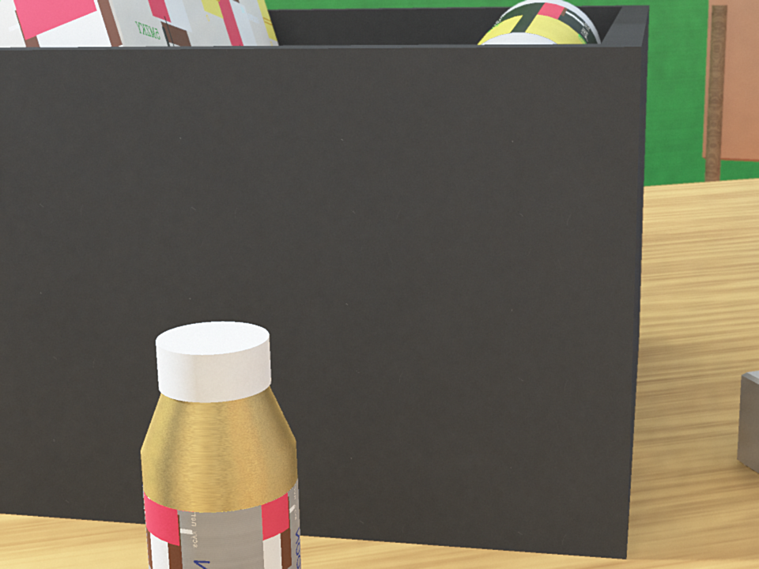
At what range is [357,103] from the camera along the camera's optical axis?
0.419 m

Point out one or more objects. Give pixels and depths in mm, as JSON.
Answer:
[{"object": "bottle", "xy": [219, 455], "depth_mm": 338}]

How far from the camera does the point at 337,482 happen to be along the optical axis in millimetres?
454

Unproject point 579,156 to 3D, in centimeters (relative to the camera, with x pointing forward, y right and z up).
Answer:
(40.8, 6.3, 4.0)

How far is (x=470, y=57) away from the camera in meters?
0.408

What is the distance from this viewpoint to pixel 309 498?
458 mm

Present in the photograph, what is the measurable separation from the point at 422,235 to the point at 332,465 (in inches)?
3.49

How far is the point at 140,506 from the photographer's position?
472 mm

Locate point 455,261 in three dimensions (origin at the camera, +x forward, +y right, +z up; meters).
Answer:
(0.425, 0.025, 0.008)

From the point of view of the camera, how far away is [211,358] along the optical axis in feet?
1.100

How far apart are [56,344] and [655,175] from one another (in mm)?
3602

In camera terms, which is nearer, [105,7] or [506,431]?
[506,431]

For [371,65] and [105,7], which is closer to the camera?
[371,65]

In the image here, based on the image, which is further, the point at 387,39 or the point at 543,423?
the point at 387,39

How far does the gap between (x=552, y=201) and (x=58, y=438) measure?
19.8 cm

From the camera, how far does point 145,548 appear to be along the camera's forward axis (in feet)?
1.494

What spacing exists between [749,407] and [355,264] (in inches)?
6.93

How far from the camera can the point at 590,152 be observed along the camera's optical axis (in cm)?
40.7
